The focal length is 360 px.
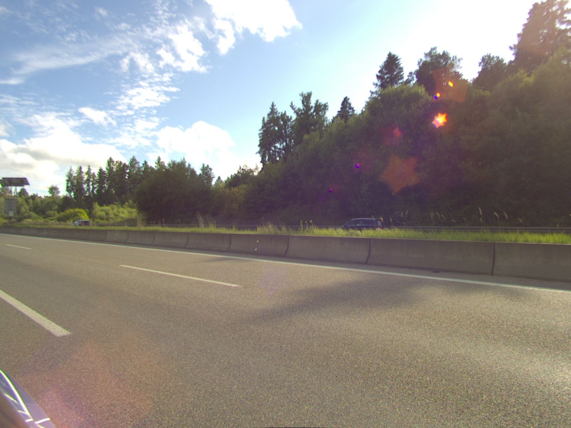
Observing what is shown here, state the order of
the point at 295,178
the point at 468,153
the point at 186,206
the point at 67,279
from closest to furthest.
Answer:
the point at 67,279
the point at 468,153
the point at 295,178
the point at 186,206

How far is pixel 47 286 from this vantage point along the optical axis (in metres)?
8.35

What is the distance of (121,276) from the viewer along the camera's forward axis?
9656mm

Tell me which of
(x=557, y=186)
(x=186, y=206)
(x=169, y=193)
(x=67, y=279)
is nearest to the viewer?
(x=67, y=279)

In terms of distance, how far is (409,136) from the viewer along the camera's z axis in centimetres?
3498

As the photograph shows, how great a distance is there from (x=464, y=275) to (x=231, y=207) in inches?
1836

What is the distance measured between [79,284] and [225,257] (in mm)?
5968

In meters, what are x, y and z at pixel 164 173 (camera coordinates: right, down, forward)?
(-21.23, -6.95, 63.36)

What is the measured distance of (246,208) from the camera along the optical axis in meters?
49.7

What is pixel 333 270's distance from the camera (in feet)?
33.0

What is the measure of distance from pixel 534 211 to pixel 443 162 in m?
7.38

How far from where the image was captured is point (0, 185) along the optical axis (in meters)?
51.1

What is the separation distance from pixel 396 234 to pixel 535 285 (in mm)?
4589

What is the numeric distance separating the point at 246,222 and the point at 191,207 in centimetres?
1533

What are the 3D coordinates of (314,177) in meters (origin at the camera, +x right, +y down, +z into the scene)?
(3.28, -4.01, 40.32)

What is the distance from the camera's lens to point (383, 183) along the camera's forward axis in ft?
112

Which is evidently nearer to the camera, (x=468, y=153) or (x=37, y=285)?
(x=37, y=285)

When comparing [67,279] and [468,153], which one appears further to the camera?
[468,153]

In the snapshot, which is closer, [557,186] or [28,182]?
[557,186]

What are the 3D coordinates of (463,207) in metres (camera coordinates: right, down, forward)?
(16.10, -0.60, 31.74)

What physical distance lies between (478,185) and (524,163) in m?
4.06

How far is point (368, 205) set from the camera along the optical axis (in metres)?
34.5

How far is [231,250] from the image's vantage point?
15.5m
